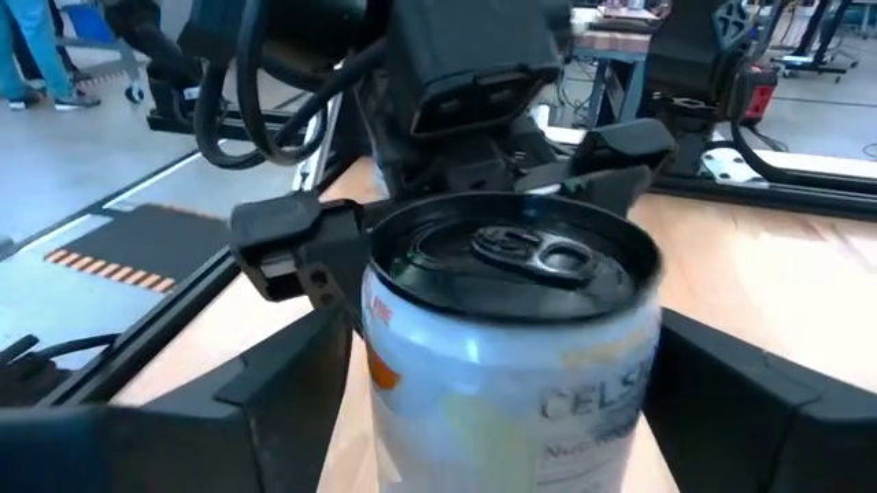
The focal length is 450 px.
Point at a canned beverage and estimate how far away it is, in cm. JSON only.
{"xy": [522, 406], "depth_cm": 7.0}
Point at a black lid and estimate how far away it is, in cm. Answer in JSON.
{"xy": [498, 255], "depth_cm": 8.4}
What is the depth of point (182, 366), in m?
0.252
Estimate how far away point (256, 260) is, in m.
0.143
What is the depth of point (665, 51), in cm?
41.3
